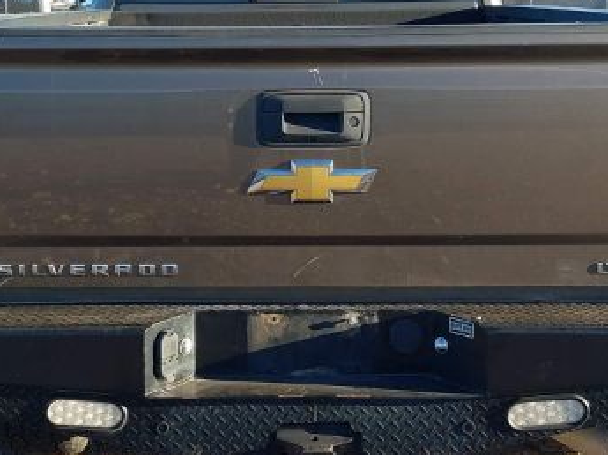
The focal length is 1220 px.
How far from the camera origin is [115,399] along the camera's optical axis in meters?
3.49

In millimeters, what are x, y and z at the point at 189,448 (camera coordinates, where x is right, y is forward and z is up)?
(-334, 3560, -640)

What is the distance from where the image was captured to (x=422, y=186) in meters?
3.39

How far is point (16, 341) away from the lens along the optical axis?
3.38 meters

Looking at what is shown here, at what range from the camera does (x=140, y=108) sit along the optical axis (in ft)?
10.9

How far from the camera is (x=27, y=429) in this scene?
11.9ft

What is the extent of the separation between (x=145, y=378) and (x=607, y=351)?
50.7 inches

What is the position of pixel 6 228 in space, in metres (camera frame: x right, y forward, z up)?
(-0.84, 3.39, 0.00)

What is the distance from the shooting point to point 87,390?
11.3ft

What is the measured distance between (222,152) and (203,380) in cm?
69

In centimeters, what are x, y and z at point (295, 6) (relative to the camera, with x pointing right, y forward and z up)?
(-4, 546, 100)

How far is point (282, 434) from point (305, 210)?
2.10 feet

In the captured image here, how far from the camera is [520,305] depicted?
355 cm

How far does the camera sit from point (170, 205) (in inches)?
133

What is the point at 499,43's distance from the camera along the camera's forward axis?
3.34 meters

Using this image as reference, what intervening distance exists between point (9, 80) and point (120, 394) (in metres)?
0.93

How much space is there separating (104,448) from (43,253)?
0.69m

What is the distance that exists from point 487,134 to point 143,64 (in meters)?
0.96
